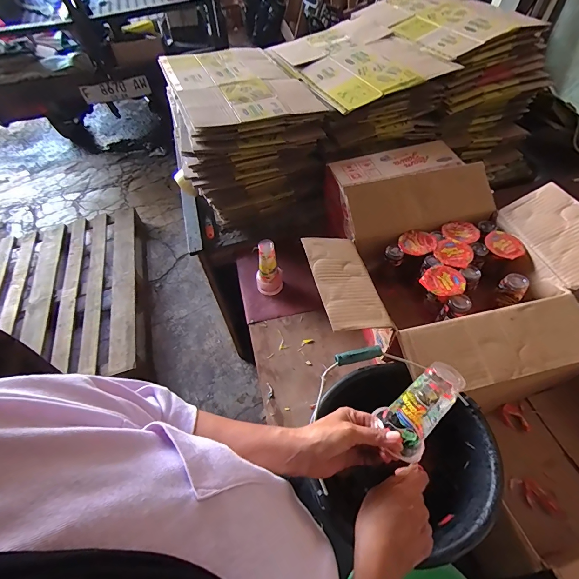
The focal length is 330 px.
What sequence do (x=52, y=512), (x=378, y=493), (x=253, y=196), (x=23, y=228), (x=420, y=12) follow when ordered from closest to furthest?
(x=52, y=512), (x=378, y=493), (x=253, y=196), (x=420, y=12), (x=23, y=228)

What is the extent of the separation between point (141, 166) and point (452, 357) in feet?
8.87

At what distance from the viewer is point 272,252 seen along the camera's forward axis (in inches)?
33.61

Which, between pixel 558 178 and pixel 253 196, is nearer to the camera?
pixel 253 196

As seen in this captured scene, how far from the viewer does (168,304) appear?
5.748ft

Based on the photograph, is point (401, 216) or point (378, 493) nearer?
point (378, 493)

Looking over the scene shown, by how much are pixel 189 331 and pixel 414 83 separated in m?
1.37

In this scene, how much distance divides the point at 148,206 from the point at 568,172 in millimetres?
2199

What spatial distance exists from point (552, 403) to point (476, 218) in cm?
41.8

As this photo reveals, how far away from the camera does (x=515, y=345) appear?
550 mm

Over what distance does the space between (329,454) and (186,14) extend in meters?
2.67

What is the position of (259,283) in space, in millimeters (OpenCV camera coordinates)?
(-84, -18, 925)

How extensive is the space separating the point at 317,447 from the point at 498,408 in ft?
1.72

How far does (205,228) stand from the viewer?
1044 millimetres

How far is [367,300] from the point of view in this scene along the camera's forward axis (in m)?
0.60

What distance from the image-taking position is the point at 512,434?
0.68 metres

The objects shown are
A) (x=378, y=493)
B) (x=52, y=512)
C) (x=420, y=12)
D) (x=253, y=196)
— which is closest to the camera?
(x=52, y=512)

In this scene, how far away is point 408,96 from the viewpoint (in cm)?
91.5

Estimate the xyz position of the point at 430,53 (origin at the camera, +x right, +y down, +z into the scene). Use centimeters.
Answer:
(40.8, -68.4, 96.0)

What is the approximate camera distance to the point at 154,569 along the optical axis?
0.626 feet

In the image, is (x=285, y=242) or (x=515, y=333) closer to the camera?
(x=515, y=333)

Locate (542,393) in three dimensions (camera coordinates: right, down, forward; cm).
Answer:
(53.7, 22.0, 70.2)

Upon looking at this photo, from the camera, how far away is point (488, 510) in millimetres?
444
